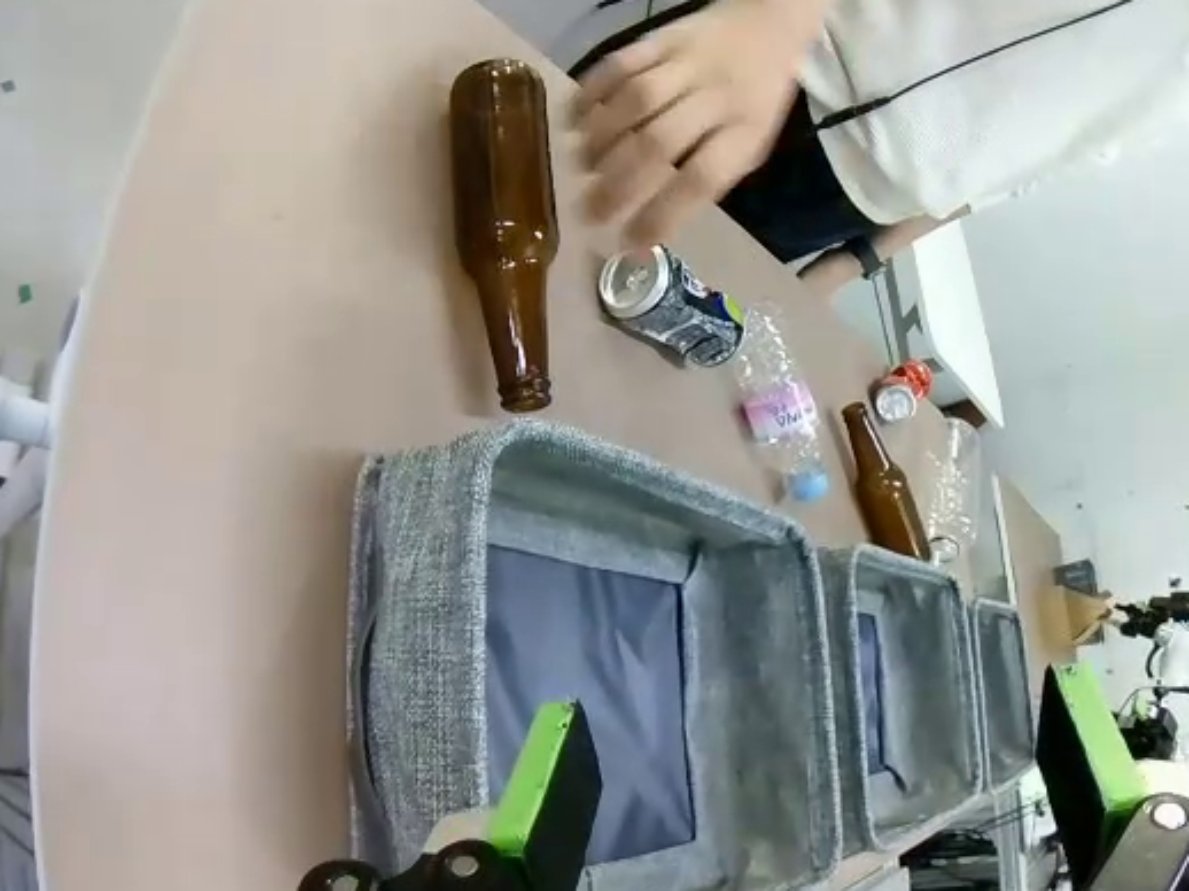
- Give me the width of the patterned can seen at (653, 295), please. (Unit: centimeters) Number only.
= 5.2
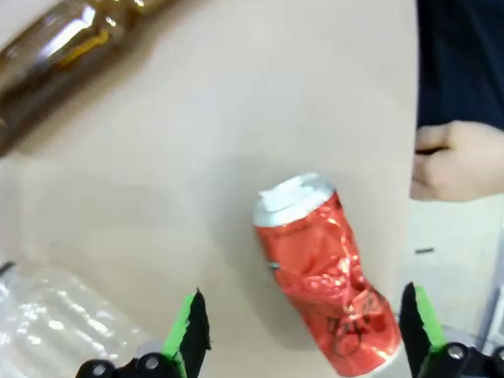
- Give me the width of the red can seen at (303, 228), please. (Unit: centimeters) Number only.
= 4.6
